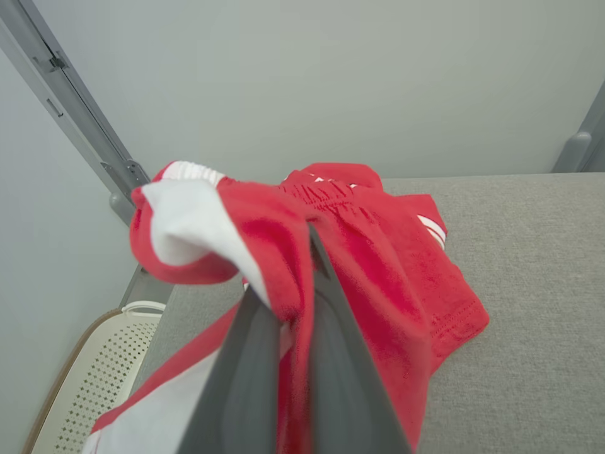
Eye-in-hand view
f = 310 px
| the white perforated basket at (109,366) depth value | 53.4 centimetres. |
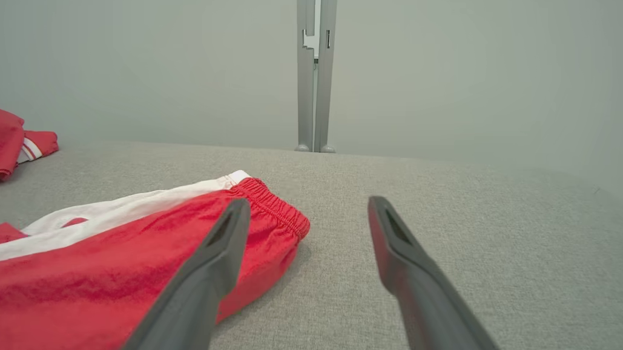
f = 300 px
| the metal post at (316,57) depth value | 65.7 centimetres. |
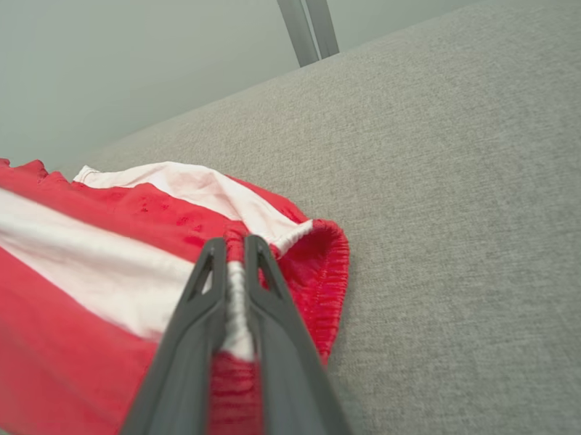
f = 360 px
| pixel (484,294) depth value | 15.8 centimetres. |
